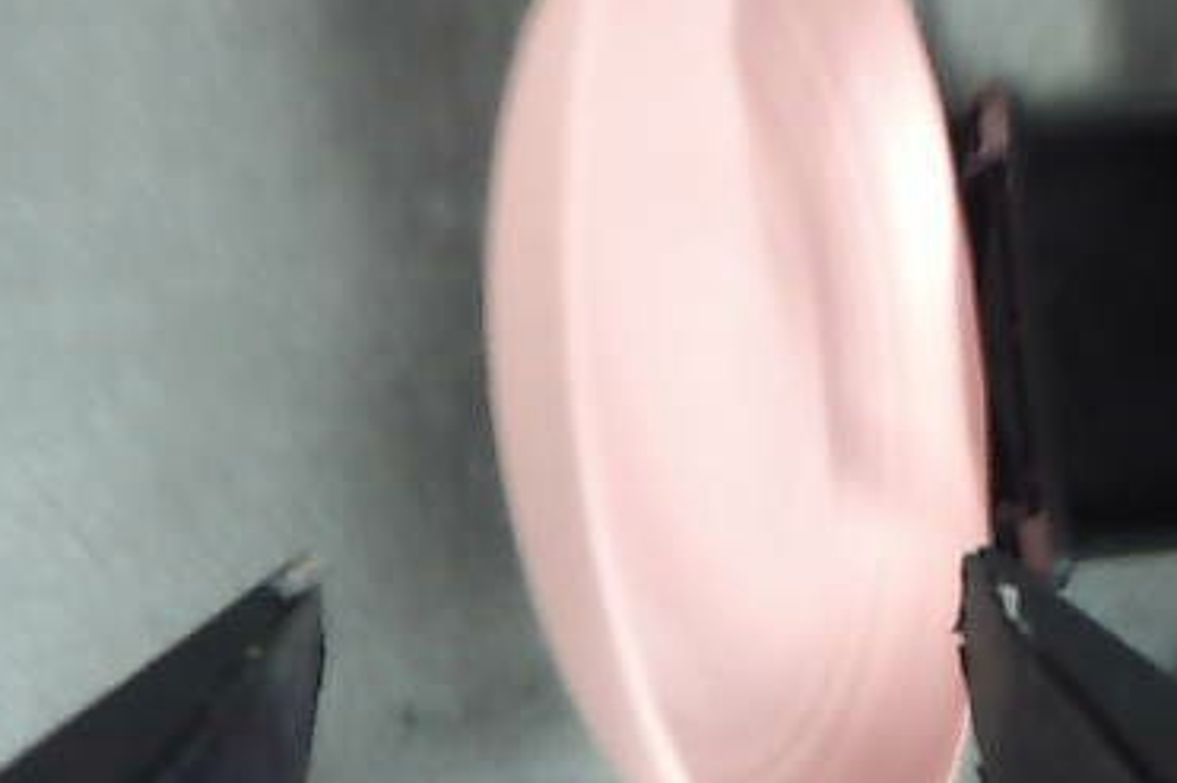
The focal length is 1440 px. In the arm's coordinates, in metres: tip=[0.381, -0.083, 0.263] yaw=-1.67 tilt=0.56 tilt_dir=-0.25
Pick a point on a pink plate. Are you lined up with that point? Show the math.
Pink plate: at (731, 293)
Going straight down, the gripper lands at: (606, 580)
Gap right in the picture: about 0.034 m
Gap up in the picture: about 0.057 m
Picture right, in the arm's axes = (cos(yaw), sin(yaw)) = (cos(-1.67), sin(-1.67)) = (-0.099, -0.995)
Picture up, in the arm's axes = (-sin(yaw), cos(yaw)) = (0.995, -0.099)
Move = gap right * picture right + gap up * picture up = 0.034 * (-0.099, -0.995) + 0.057 * (0.995, -0.099) = (0.053, -0.039) m
New position = tip + move = (0.381, -0.083) + (0.053, -0.039) = (0.434, -0.122) m
Distance to move = sqrt(0.053^2 + (-0.039)^2) = 0.066 m
Lined up (within 0.02 m)? 0.066 >= 0.02, so no
